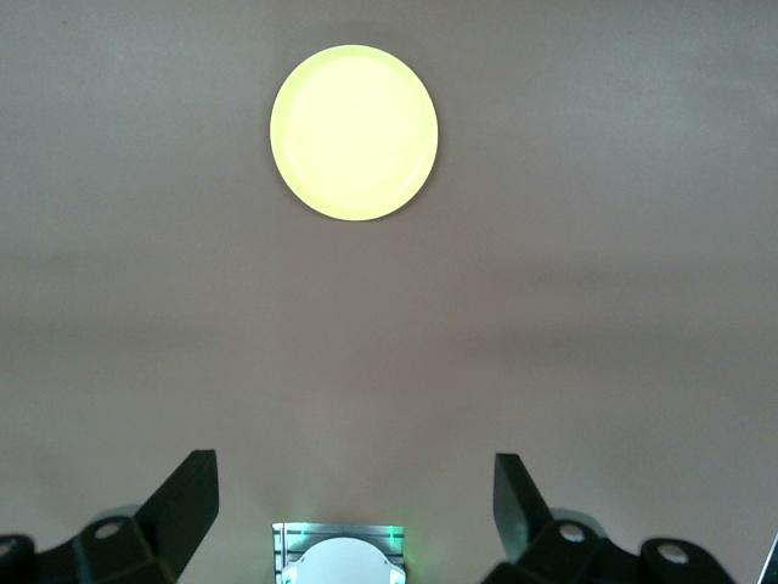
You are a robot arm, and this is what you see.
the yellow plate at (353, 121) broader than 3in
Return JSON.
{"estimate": true}

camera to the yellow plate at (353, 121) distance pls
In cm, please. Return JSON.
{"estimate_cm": 53.0}

